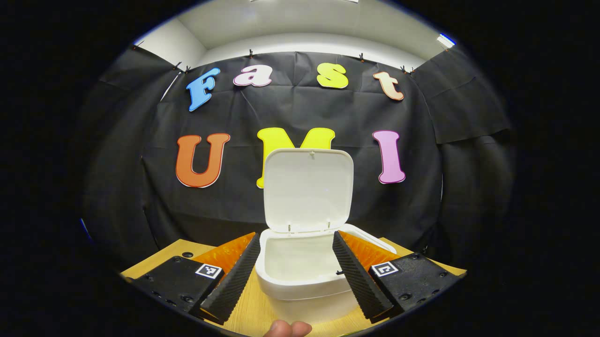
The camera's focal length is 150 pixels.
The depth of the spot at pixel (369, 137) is 24.9 inches.
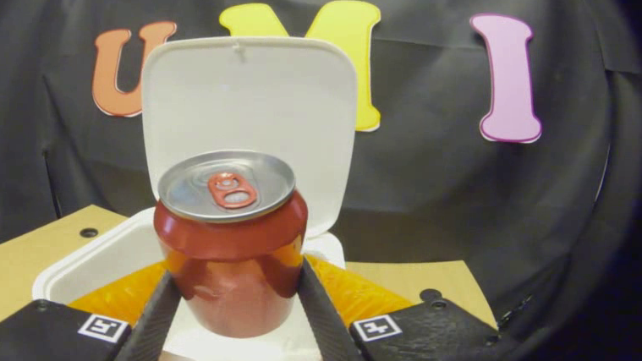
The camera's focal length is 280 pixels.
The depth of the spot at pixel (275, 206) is 3.9 inches.
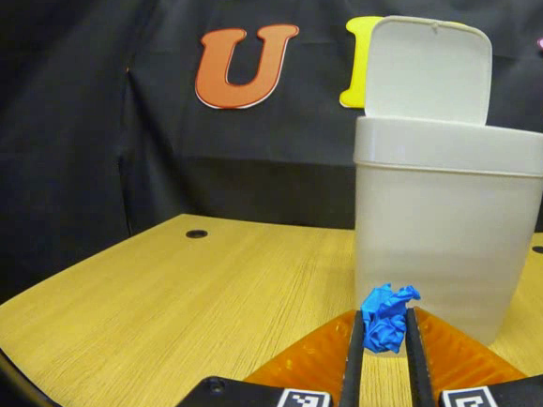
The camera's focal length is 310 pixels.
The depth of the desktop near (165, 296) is 16.1 inches.
